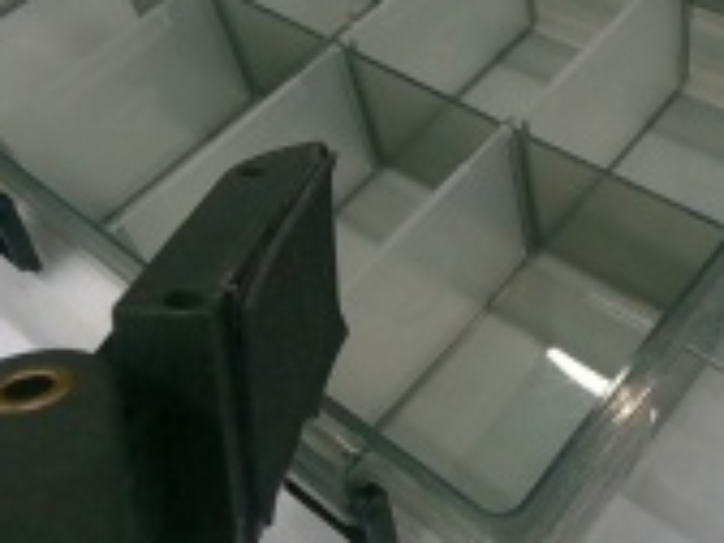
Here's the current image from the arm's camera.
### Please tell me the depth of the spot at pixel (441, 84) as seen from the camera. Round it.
around 0.24 metres

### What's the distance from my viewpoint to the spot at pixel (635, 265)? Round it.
around 0.18 metres

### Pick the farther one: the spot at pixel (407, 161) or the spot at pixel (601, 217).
the spot at pixel (407, 161)

